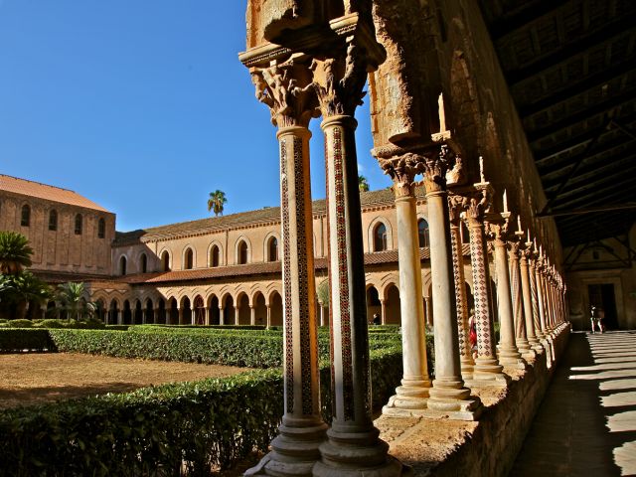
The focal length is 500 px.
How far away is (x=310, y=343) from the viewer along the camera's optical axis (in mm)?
3197

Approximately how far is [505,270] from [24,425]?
752cm

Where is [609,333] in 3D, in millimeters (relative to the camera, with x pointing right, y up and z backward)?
(16018, -5212, -27312)

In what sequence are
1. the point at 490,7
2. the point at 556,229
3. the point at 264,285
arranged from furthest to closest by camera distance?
the point at 264,285 > the point at 556,229 > the point at 490,7

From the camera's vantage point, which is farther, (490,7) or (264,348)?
(264,348)

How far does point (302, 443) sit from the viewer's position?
293 centimetres

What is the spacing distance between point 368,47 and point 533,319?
10176 millimetres

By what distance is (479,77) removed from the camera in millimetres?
7355

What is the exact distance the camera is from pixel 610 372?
11.7 meters

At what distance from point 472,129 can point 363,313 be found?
486 centimetres

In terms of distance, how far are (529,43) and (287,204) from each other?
945 cm

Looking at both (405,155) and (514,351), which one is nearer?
(405,155)

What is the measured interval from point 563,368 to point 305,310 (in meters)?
12.8

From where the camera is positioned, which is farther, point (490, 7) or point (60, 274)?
point (60, 274)

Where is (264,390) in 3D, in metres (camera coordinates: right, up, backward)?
(-0.68, -1.94, -6.37)

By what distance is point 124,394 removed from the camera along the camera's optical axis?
5.14m

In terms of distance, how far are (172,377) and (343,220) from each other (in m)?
12.2

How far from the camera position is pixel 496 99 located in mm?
8961

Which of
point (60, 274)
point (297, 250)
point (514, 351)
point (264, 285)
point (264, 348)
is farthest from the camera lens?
point (60, 274)

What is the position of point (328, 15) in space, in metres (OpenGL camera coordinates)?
(0.07, 1.44, -3.20)

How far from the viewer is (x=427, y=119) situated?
5191 mm

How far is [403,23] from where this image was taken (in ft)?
16.7

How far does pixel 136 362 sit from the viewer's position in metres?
18.3
